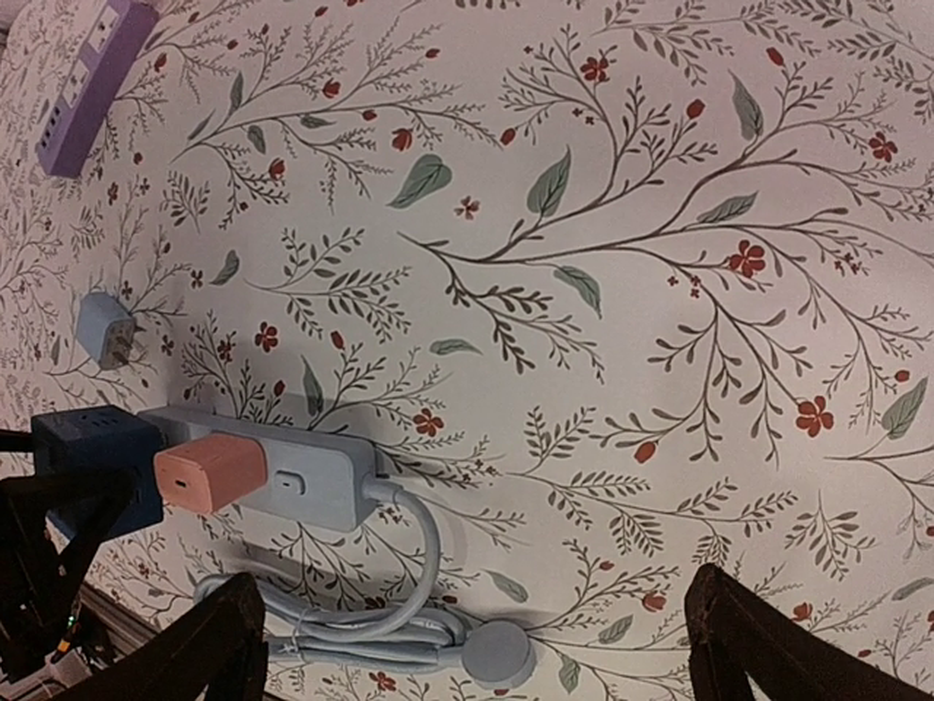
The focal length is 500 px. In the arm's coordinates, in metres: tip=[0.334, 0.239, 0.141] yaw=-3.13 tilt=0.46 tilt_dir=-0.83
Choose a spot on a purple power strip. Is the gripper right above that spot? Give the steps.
Purple power strip: pixel (124, 22)
Going straight down, the gripper lands at: (566, 437)
Error right in the image ≈ -0.298 m
Error up in the image ≈ 0.284 m
Image right, in the arm's axes = (cos(yaw), sin(yaw)) = (cos(-3.13), sin(-3.13)) = (-1.000, -0.012)
Image up, in the arm's axes = (-sin(yaw), cos(yaw)) = (0.012, -1.000)
Move = error right * image right + error up * image up = -0.298 * (-1.000, -0.012) + 0.284 * (0.012, -1.000) = (0.301, -0.280) m
New position = tip + move = (0.334, 0.239) + (0.301, -0.280) = (0.635, -0.041) m
Length of the move = sqrt(0.301^2 + (-0.280)^2) = 0.411 m
Lined up (within 0.02 m)? 0.411 >= 0.02, so no
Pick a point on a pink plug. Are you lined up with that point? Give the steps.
Pink plug: pixel (206, 473)
Going straight down, the gripper lands at: (566, 437)
Error right in the image ≈ -0.147 m
Error up in the image ≈ -0.011 m
Image right, in the arm's axes = (cos(yaw), sin(yaw)) = (cos(-3.13), sin(-3.13)) = (-1.000, -0.012)
Image up, in the arm's axes = (-sin(yaw), cos(yaw)) = (0.012, -1.000)
Move = error right * image right + error up * image up = -0.147 * (-1.000, -0.012) + (-0.011) * (0.012, -1.000) = (0.147, 0.013) m
New position = tip + move = (0.334, 0.239) + (0.147, 0.013) = (0.481, 0.252) m
Length of the move = sqrt(0.147^2 + 0.013^2) = 0.148 m
Lined up (within 0.02 m)? 0.148 >= 0.02, so no
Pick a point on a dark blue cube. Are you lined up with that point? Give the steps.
Dark blue cube: pixel (98, 437)
Going straight down, the gripper lands at: (566, 437)
Error right in the image ≈ -0.209 m
Error up in the image ≈ 0.002 m
Image right, in the arm's axes = (cos(yaw), sin(yaw)) = (cos(-3.13), sin(-3.13)) = (-1.000, -0.012)
Image up, in the arm's axes = (-sin(yaw), cos(yaw)) = (0.012, -1.000)
Move = error right * image right + error up * image up = -0.209 * (-1.000, -0.012) + 0.002 * (0.012, -1.000) = (0.209, 0.001) m
New position = tip + move = (0.334, 0.239) + (0.209, 0.001) = (0.543, 0.240) m
Length of the move = sqrt(0.209^2 + 0.001^2) = 0.209 m
Lined up (within 0.02 m)? 0.209 >= 0.02, so no
